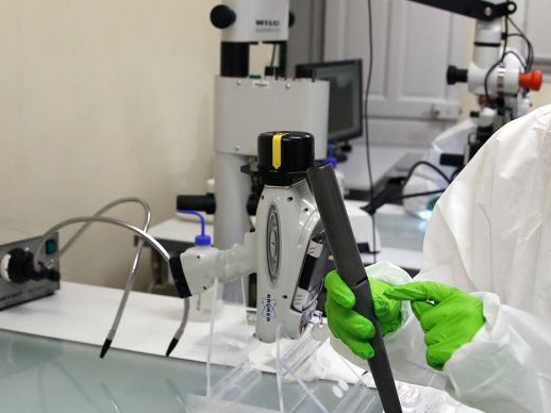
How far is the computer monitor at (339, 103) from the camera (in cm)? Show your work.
Edges: (329, 61), (329, 143)
Physical size: about 31.3 cm
Size in the image = 143 - 61 = 82 px
Focal length: about 830 px
Depth = focal length * physical size / size in the image = 830 * 31.3 / 82 = 316.8 cm
